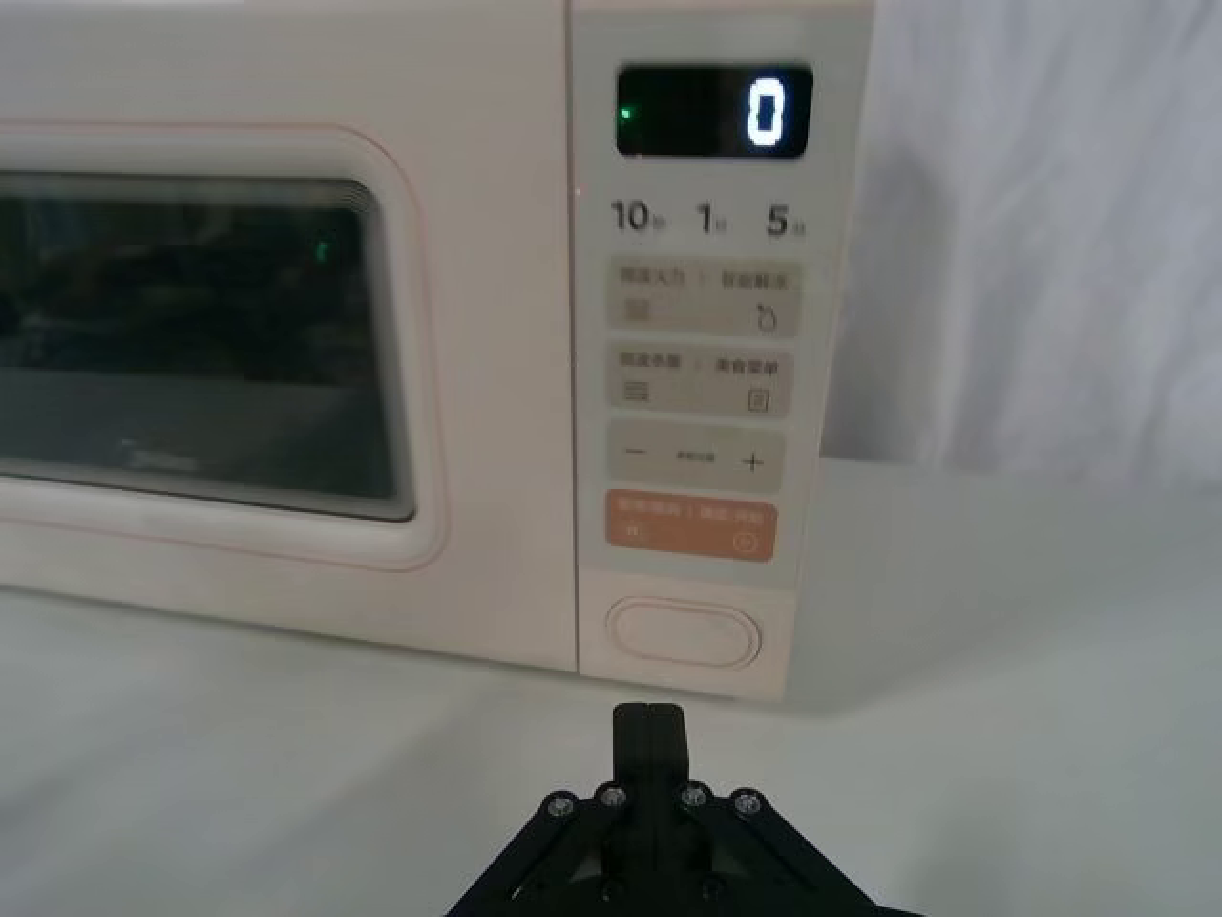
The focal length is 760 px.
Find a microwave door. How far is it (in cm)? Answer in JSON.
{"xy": [287, 346], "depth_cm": 26.9}
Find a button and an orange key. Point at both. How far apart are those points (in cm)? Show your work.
Button: pixel (684, 633), depth ≈ 28.1 cm
Orange key: pixel (692, 526), depth ≈ 26.0 cm
Offset across the image ≈ 4.2 cm
Depth offset = 28.1 - 26.0 = 2.1 cm
Straight-line distance = √(offset across the image² + depth offset²) = √(4.2² + 2.1²) = 4.7 cm
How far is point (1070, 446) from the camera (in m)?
0.553
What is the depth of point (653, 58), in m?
0.200
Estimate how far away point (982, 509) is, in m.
0.452
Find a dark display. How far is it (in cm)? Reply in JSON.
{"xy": [713, 111], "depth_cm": 20.3}
